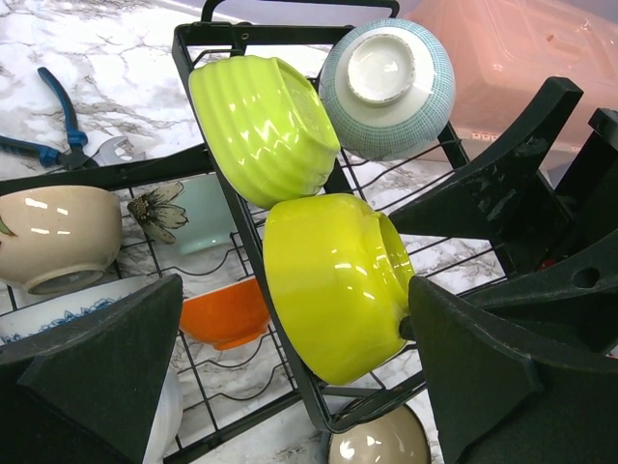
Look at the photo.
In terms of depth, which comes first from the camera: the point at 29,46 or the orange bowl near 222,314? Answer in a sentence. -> Depth-wise, of the point at 29,46 and the orange bowl near 222,314, the nearer is the orange bowl near 222,314.
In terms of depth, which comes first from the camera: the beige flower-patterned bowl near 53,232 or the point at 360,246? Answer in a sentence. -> Depth-wise, of the beige flower-patterned bowl near 53,232 and the point at 360,246, the nearer is the point at 360,246.
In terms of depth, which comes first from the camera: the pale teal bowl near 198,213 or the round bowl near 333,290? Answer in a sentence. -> Depth-wise, of the pale teal bowl near 198,213 and the round bowl near 333,290, the nearer is the round bowl.
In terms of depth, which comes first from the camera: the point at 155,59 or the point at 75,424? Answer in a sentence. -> Depth-wise, of the point at 155,59 and the point at 75,424, the nearer is the point at 75,424.
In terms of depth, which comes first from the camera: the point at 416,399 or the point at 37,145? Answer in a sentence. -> Depth-wise, of the point at 416,399 and the point at 37,145, the nearer is the point at 37,145.
